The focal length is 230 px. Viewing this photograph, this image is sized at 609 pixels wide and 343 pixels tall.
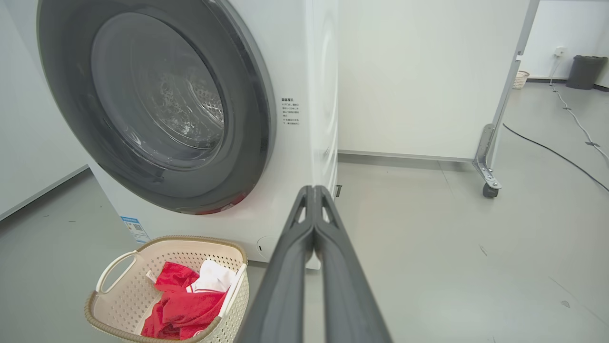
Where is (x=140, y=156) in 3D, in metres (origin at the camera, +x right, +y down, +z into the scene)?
(-0.375, -0.077, 0.527)

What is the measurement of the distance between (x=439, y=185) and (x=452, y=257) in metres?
0.39

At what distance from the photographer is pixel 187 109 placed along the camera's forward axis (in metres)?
0.47

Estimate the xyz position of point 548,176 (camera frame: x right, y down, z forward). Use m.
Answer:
(1.004, -0.056, 0.913)

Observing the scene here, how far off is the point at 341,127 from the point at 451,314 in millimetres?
778

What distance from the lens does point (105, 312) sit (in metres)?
0.47

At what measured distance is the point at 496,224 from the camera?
0.73 meters

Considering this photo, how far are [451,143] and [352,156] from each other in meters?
0.45

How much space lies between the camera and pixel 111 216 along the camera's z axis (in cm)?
93.6

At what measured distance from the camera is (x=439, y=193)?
89.7cm

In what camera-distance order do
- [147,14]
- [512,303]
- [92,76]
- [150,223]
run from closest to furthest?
[147,14]
[92,76]
[512,303]
[150,223]

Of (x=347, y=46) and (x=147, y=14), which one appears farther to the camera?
(x=347, y=46)

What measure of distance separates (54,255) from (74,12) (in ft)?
2.71

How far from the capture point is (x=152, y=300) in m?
0.58

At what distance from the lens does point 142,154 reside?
1.734 feet

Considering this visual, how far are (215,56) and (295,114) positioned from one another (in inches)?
5.89

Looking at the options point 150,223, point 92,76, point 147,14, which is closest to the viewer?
point 147,14

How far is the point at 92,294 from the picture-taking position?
454mm

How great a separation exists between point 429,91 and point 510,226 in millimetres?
534

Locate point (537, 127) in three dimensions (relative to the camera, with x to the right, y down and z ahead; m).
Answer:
(1.402, -0.376, 1.338)

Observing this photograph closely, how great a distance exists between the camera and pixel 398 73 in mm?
852

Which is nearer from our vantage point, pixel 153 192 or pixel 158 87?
pixel 158 87
